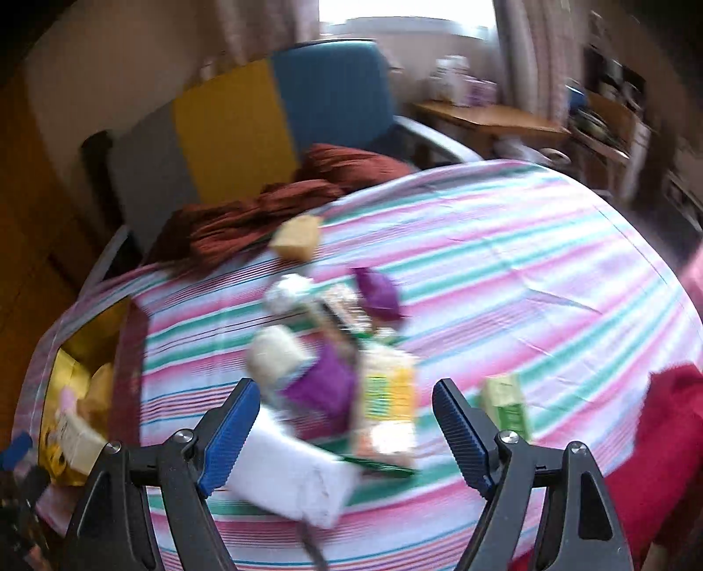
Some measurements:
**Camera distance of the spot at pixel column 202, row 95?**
62.2 centimetres

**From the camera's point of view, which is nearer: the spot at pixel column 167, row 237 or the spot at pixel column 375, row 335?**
The spot at pixel column 375, row 335

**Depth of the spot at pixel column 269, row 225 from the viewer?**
40.5 centimetres

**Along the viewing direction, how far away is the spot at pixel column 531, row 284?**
27.0 centimetres

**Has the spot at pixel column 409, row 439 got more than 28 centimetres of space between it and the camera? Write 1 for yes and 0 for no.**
0

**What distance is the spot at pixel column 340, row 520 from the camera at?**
16.1 centimetres

